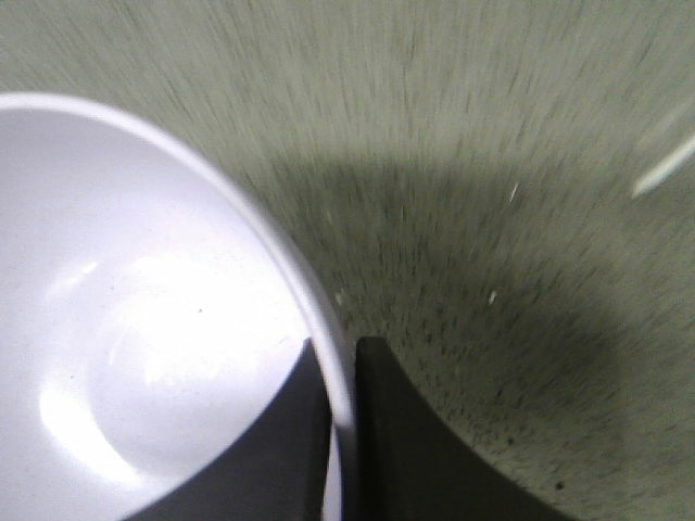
Tell me how far into the scene the surface at (125, 351) sits, measured from the camera. Answer in centimetres.
approximately 16.1 cm
So how far away from us is the surface at (158, 357) in this picture, in centimetres?
approximately 16.0 cm
Is the surface at (623, 167) less than 60 cm away from where the picture was taken?
yes
What's the camera's distance to the surface at (106, 279), in centimetres?
approximately 16.1 cm
As seen in the photo, which lies farther from the camera: the surface at (125, 230) or the surface at (614, 409)?
the surface at (614, 409)
From the camera's point of view, is the surface at (202, 282) more than 7 cm away?
yes
How far is the surface at (202, 282) away from the surface at (158, 357), in centimetres?
approximately 2.7 cm
